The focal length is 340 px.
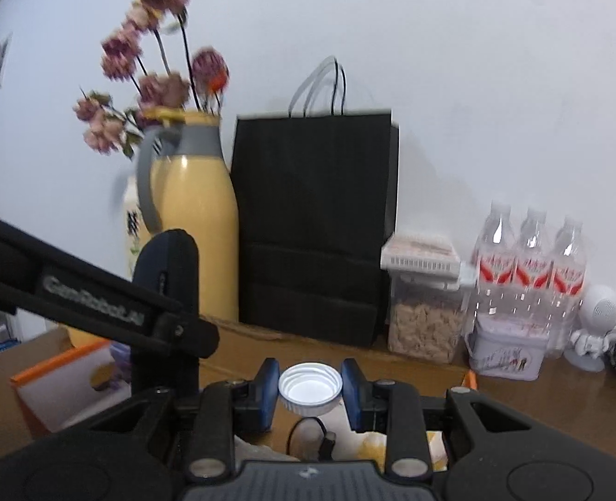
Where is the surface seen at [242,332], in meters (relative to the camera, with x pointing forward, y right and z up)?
(0.342, -0.068, -0.083)

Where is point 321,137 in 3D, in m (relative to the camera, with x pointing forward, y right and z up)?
(0.460, 0.019, 0.157)

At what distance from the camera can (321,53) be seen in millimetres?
542

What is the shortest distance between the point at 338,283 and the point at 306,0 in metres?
0.531

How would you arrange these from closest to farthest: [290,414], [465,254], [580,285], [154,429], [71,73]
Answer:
[154,429] → [290,414] → [580,285] → [465,254] → [71,73]

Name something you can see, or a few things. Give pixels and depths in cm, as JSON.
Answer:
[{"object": "white bottle cap", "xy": [310, 389], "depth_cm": 12.2}]

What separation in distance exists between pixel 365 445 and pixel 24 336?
1.678 metres

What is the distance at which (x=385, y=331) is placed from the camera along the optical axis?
0.476 m

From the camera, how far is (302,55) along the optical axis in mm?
554

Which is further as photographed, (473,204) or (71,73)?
(71,73)

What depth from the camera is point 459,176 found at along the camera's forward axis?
0.496 m

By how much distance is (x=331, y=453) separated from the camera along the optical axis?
20.3 cm

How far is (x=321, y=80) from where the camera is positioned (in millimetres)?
549

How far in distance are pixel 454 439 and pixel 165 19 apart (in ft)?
2.213

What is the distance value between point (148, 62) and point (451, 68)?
66.4 centimetres

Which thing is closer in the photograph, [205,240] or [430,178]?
[205,240]

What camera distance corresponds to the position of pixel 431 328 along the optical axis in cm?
41.6

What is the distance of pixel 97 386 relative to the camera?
25.7cm
